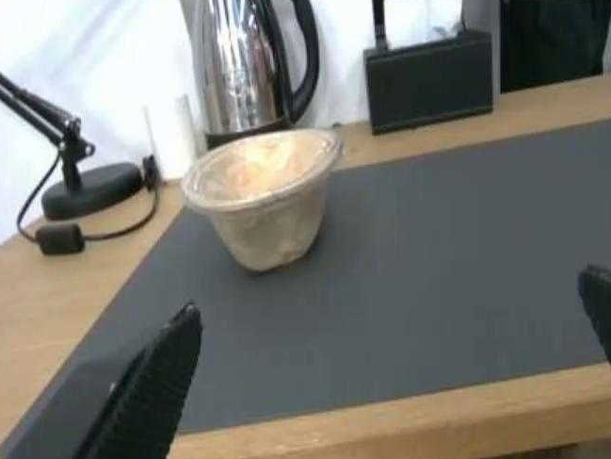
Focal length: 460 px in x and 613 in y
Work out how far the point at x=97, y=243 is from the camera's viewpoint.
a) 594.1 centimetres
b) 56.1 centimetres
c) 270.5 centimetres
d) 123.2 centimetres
b
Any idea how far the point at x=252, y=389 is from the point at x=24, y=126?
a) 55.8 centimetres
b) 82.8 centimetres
b
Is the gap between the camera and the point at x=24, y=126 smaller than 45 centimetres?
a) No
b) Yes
a
